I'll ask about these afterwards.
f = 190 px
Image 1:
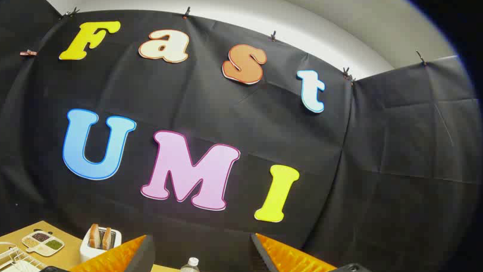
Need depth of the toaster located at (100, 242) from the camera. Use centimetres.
roughly 39.2 cm

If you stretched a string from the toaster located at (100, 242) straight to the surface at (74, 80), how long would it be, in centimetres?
roughly 76.2 cm

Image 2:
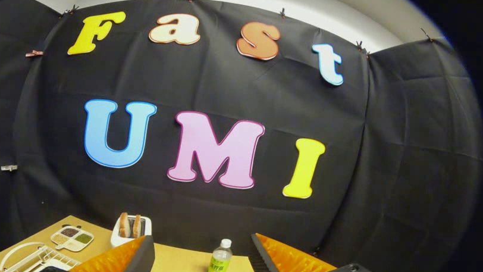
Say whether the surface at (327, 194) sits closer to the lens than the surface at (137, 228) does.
no

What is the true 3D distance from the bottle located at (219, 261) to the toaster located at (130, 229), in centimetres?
roughly 29.2 cm

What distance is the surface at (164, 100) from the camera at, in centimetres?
roughly 69.0 cm

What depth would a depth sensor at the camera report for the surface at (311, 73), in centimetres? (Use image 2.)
roughly 83.1 cm

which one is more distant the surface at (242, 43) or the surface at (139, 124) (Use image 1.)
the surface at (242, 43)

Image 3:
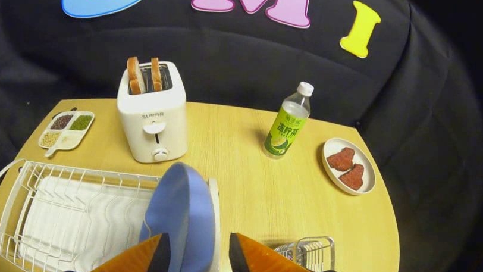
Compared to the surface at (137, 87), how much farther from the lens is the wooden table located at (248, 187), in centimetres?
roughly 8.2 cm

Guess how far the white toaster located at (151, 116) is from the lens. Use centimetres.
roughly 27.9 cm

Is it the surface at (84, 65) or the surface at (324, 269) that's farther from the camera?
the surface at (84, 65)

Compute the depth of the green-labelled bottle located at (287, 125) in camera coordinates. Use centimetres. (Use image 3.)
roughly 38.7 cm

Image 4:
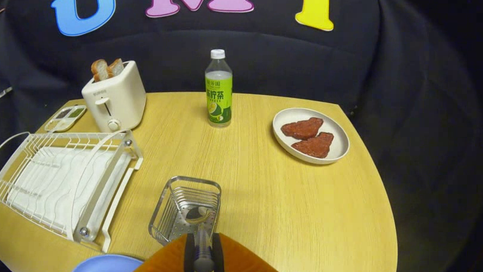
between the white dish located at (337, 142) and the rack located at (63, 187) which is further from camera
the white dish

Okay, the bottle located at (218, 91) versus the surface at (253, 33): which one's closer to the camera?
the bottle located at (218, 91)

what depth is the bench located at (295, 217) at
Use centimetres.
roughly 28.6 cm

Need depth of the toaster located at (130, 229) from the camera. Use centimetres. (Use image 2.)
roughly 45.0 cm

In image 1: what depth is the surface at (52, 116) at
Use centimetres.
roughly 53.7 cm

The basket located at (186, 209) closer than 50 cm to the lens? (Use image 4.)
yes

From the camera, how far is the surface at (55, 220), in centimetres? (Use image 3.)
roughly 19.9 cm

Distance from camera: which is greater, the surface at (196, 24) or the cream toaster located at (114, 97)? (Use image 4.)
the surface at (196, 24)

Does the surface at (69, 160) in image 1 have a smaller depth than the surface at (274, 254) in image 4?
no

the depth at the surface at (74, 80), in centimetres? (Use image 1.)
roughly 58.8 cm

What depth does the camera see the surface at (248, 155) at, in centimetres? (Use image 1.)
roughly 79.4 cm

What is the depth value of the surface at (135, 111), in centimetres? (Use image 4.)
roughly 43.4 cm

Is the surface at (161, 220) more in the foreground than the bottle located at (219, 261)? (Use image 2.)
no

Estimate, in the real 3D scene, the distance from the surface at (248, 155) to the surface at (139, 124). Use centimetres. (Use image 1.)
roughly 45.5 cm

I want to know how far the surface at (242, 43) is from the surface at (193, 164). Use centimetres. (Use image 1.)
roughly 69.0 cm

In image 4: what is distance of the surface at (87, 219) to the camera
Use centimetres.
roughly 17.7 cm

